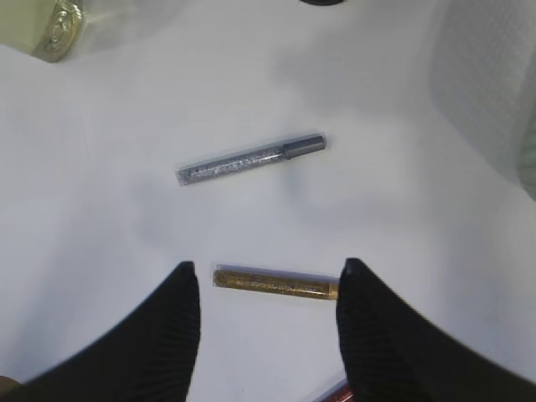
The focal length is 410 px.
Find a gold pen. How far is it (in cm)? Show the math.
Location: (275, 282)
Edge pixels: (273, 293), (276, 271)
Size in pixels = sqrt((276 - 273)**2 + (293 - 271)**2) = 22 px
True size ~ 1.9 cm
Depth = focal length * true size / size in pixels = 410 * 1.9 / 22 = 35.4 cm
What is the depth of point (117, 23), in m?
0.38
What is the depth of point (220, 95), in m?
0.36
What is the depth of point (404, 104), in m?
0.33
